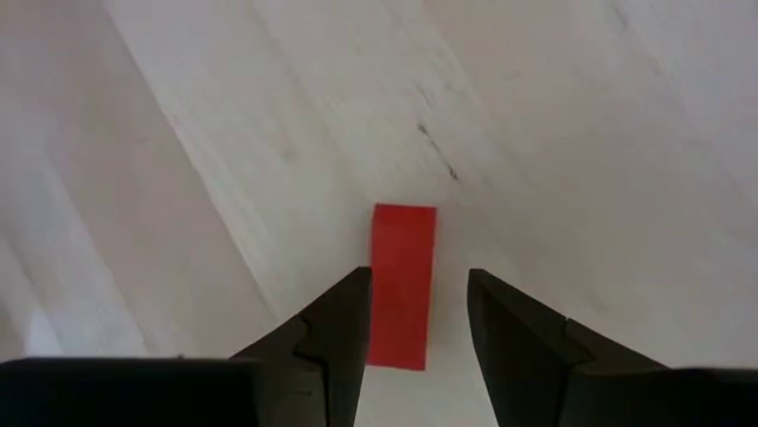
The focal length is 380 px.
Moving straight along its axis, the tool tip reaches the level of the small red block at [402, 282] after 0.005 metres.
